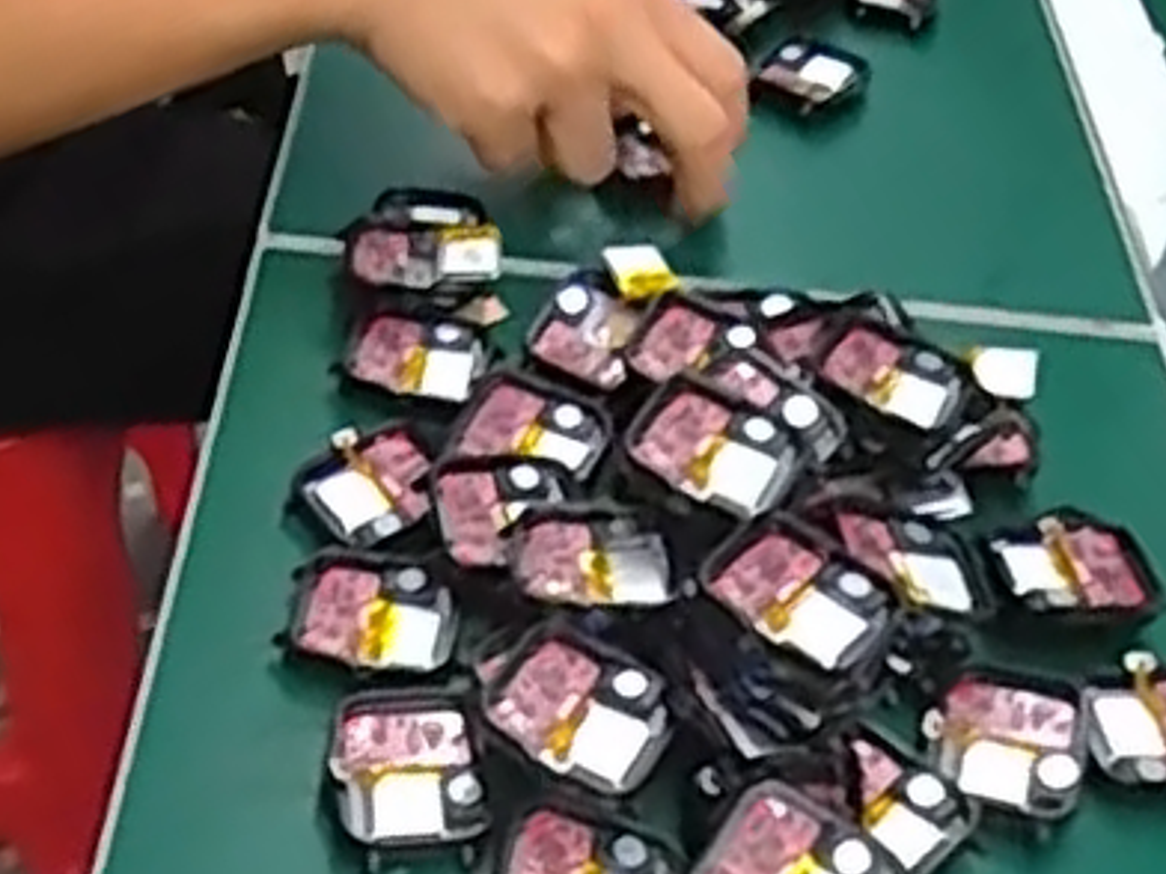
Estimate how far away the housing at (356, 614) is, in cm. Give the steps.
Edges: (277, 637), (457, 637)
Real span ≈ 4.7 cm
Span in the image = 457 - 277 = 180 px
Focal length ≈ 1740 px
Distance from the camera = focal length * real span / span in the image = 1740 * 4.7 / 180 = 45.4 cm
